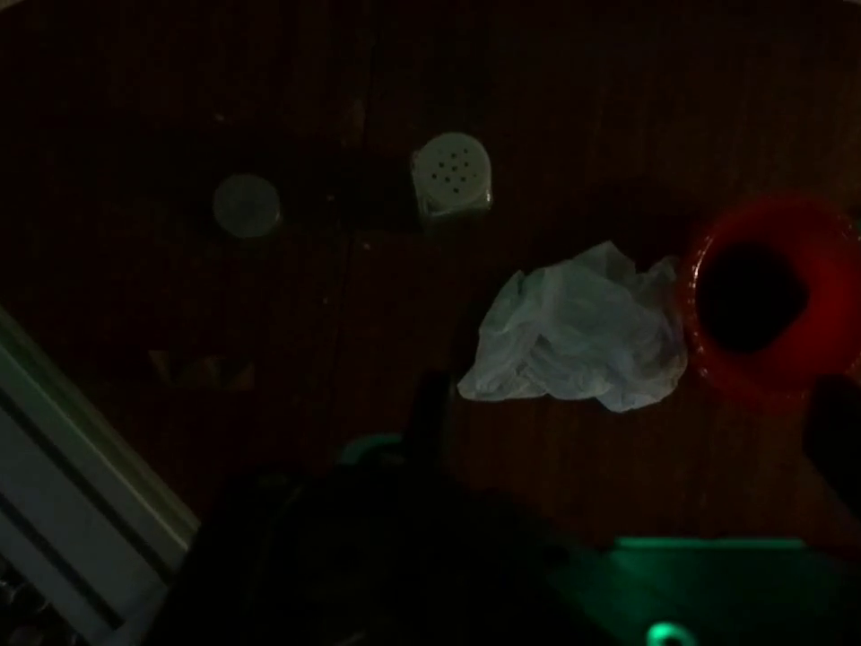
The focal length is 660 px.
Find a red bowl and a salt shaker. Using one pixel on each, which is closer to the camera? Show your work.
Red bowl: at (839, 300), depth ≈ 47.6 cm
Salt shaker: at (454, 171), depth ≈ 36.1 cm
Compare the depths: 36.1 < 47.6
Closer: salt shaker
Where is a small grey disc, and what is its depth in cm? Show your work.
Position in the image: (246, 205)
Edge pixels: (213, 209), (280, 202)
Apparent size = sqrt((280 - 213)^2 + (209 - 202)^2) = 67 px
True size ≈ 4.3 cm
Depth = focal length * true size / apparent size = 660 * 4.3 / 67 = 42.4 cm
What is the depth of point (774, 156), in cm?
49.4
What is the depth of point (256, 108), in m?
0.447
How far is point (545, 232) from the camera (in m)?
0.476
